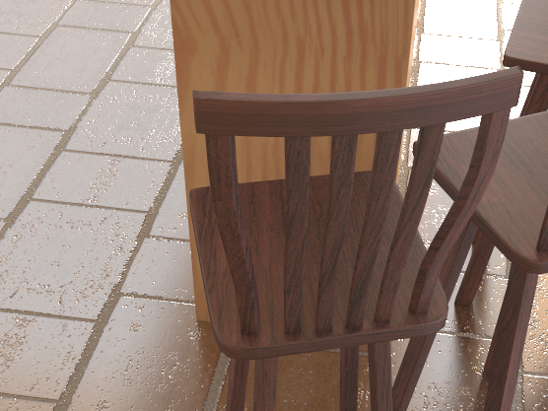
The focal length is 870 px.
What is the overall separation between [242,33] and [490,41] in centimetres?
229

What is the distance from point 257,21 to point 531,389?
124cm

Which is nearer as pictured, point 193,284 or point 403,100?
point 403,100

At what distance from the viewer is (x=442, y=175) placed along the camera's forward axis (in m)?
1.69

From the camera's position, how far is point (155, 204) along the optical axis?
301cm

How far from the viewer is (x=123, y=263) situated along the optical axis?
277cm

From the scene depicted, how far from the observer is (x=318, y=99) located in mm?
1012

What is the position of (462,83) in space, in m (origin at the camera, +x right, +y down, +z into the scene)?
(0.23, -0.15, 1.04)

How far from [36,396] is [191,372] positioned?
41 cm

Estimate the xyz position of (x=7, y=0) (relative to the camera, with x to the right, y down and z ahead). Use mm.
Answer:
(-1244, -960, 4250)

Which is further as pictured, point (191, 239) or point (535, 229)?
point (191, 239)

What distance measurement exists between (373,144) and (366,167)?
0.23ft

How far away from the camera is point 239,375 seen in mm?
1855

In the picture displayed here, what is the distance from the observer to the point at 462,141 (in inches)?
70.2

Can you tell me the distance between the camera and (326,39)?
195 centimetres

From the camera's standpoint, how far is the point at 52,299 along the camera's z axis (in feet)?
8.69

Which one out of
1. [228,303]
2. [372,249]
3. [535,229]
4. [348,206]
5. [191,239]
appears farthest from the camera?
[191,239]

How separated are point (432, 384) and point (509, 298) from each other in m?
0.74

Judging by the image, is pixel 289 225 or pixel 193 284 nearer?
pixel 289 225

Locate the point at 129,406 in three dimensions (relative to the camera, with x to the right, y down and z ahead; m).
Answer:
(-0.38, 0.53, 2.32)

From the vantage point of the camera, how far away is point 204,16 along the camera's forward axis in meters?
1.97

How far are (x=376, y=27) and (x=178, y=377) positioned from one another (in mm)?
1102

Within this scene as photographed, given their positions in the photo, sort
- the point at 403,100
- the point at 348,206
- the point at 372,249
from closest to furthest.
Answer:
the point at 403,100 → the point at 348,206 → the point at 372,249
